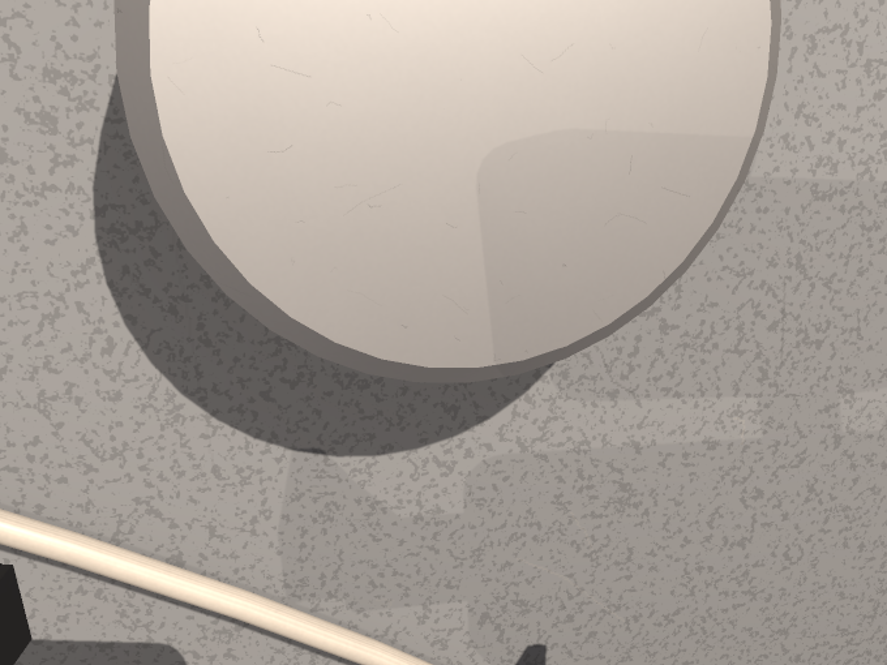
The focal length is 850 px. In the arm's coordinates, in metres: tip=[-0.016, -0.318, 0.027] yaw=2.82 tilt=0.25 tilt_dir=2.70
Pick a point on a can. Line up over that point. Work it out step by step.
Can: at (446, 163)
Spot straight below the gripper: (403, 331)
Offset right in the picture ≈ 0.001 m
Offset up in the picture ≈ 0.035 m
Picture right, in the arm's axes = (cos(yaw), sin(yaw)) = (cos(2.82), sin(2.82)) = (-0.949, 0.316)
Picture up, in the arm's axes = (-sin(yaw), cos(yaw)) = (-0.316, -0.949)
Move = offset right * picture right + offset up * picture up = 0.001 * (-0.949, 0.316) + 0.035 * (-0.316, -0.949) = (-0.012, -0.033) m
Target = tip + move = (-0.016, -0.318) + (-0.012, -0.033) = (-0.028, -0.351) m
Distance to move = sqrt((-0.012)^2 + (-0.033)^2) = 0.035 m
Lined up before moving (within 0.02 m)? 0.035 >= 0.02, so no
